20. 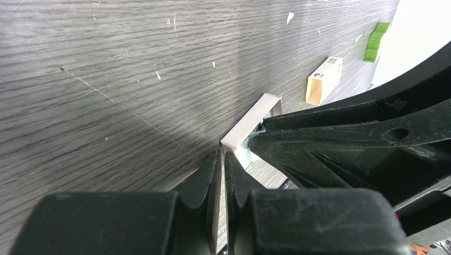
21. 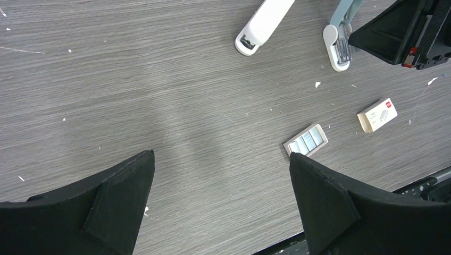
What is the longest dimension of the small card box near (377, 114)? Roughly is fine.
roughly 0.06 metres
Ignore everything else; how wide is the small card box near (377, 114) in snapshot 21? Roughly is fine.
roughly 0.03 metres
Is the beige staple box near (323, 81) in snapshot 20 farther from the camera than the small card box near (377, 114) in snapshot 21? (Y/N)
N
